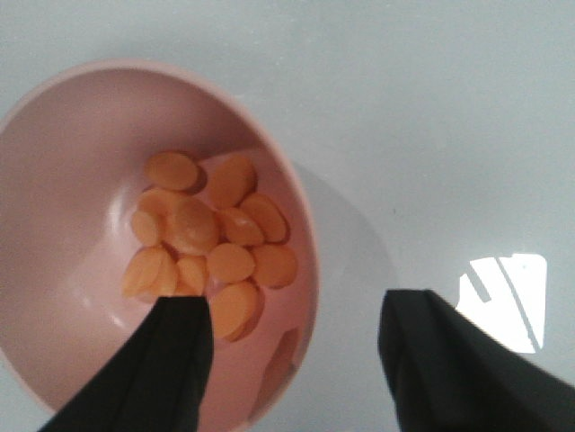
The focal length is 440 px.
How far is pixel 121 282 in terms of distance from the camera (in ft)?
0.696

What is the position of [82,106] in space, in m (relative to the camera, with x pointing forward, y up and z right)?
(0.170, 0.038, -0.080)

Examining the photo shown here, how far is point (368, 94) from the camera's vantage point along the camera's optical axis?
184mm

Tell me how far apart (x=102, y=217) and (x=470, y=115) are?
0.171 metres

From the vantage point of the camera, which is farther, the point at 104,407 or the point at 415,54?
the point at 415,54

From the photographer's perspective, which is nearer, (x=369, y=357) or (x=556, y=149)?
(x=556, y=149)

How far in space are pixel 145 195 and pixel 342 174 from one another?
9.0 centimetres

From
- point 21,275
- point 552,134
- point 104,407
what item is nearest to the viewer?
point 104,407

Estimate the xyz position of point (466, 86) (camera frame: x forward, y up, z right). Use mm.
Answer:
(174, 47, 69)

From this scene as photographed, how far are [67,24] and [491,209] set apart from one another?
20.8 cm

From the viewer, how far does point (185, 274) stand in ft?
0.667

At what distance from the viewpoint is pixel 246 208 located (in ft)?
0.625

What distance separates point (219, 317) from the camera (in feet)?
0.632

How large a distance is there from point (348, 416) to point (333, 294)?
0.056 m

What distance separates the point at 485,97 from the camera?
0.173 meters

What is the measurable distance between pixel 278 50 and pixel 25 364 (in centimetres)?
16.5

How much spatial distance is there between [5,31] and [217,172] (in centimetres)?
13.3

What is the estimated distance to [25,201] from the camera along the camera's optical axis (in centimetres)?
19.2

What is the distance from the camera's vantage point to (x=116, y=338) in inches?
8.09

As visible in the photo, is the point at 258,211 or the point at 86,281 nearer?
the point at 258,211

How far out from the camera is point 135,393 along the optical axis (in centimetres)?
7.6

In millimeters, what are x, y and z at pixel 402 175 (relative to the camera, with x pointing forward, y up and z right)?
(185, 13, 47)

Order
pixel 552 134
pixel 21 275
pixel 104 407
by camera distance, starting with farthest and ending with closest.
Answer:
pixel 21 275, pixel 552 134, pixel 104 407
